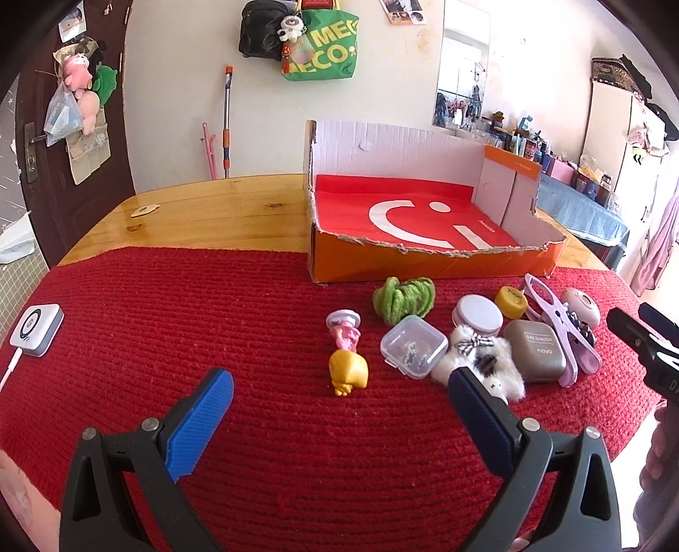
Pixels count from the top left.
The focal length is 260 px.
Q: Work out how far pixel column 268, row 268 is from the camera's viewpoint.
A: 20.6 centimetres
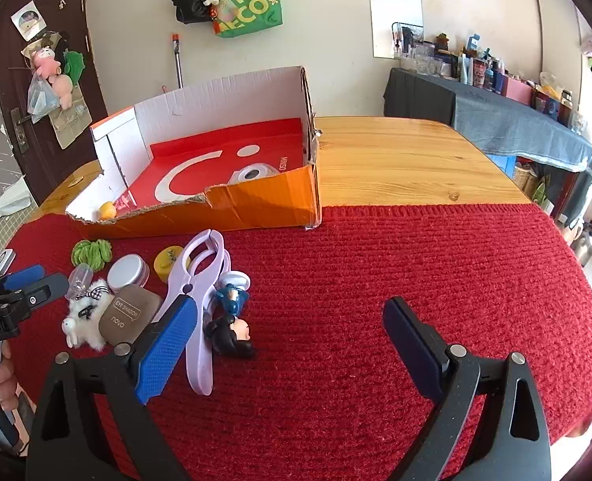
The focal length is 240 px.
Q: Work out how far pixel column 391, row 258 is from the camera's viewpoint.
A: 16.0 centimetres
